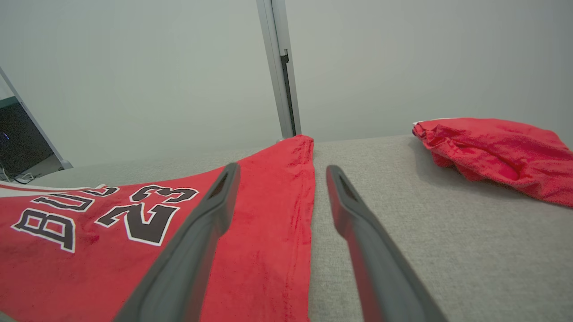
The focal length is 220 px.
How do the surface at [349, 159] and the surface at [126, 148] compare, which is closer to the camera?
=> the surface at [349, 159]
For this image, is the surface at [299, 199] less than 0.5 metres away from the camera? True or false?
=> true
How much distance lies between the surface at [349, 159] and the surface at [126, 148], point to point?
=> 0.849 metres
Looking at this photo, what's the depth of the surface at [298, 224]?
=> 0.215 metres
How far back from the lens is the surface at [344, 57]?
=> 0.552 metres
